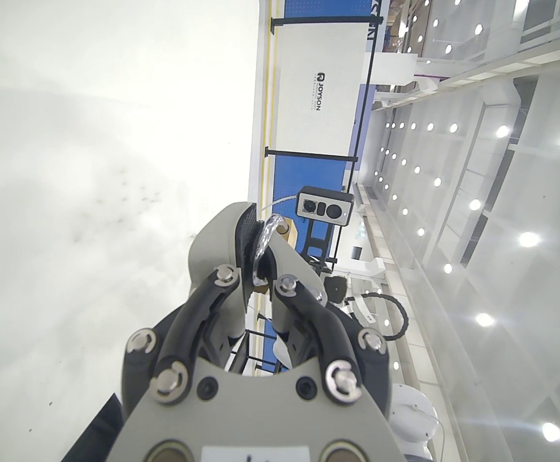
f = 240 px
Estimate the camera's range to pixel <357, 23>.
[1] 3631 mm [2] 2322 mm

[2]

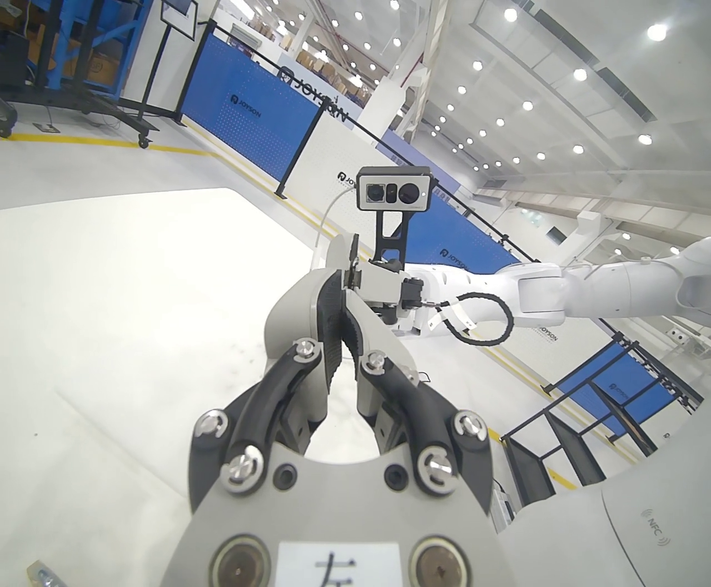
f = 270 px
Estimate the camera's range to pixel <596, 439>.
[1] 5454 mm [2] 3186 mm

[2]

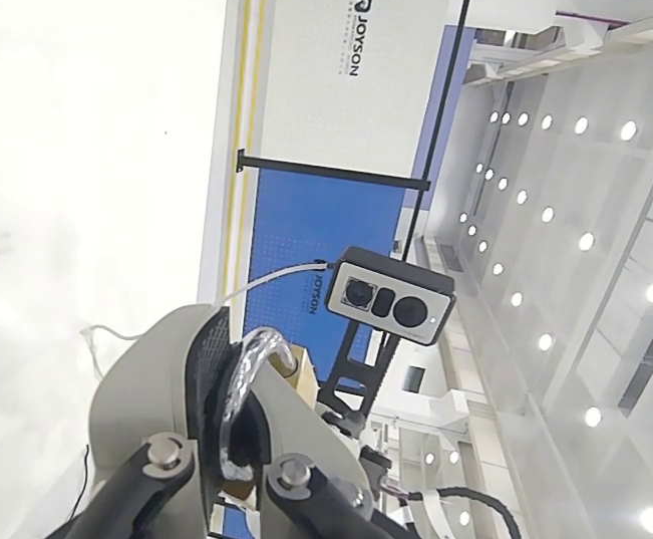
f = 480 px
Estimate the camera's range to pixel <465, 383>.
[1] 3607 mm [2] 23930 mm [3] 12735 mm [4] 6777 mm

[4]

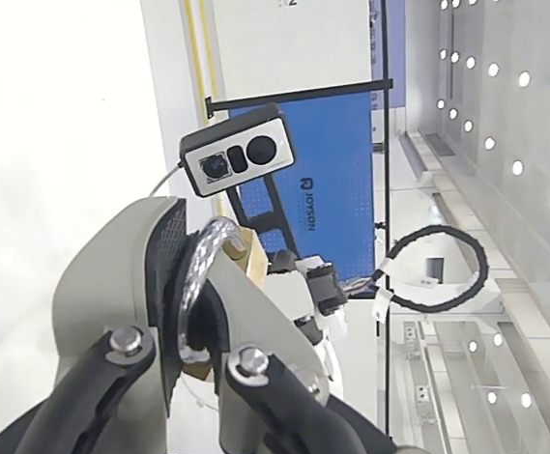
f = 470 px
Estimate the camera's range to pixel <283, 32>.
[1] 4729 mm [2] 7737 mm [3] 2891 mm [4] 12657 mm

[3]

